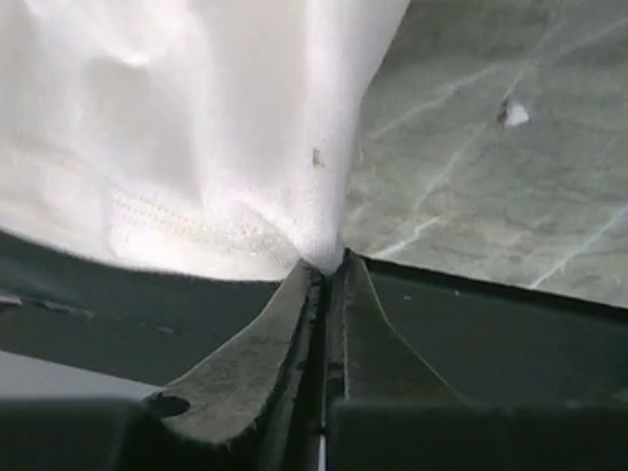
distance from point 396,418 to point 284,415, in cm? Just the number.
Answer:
4.4
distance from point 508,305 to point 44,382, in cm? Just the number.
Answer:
25.7
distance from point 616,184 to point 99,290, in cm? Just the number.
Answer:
20.7
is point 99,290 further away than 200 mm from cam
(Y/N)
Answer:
Y
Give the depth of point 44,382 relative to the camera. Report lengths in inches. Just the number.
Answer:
15.4
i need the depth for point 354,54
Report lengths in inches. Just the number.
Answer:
7.4
